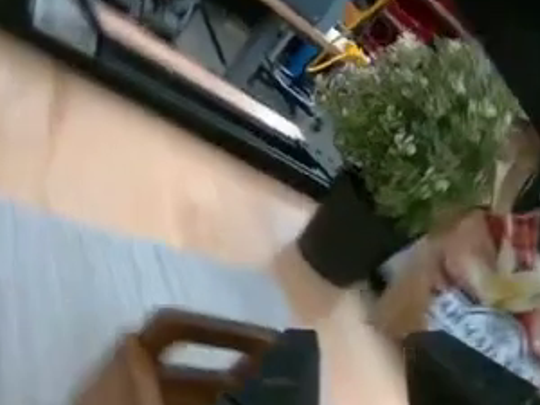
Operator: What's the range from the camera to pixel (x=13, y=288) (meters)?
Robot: 0.266 meters
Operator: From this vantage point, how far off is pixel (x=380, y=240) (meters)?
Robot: 0.447 meters
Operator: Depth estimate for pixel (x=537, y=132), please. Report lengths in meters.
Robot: 0.146 meters
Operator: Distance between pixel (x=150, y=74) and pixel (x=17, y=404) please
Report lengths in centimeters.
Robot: 34.3 centimeters
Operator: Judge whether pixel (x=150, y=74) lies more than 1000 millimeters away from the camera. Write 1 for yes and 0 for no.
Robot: 0
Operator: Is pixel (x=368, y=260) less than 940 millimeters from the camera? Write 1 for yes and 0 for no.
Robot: 1
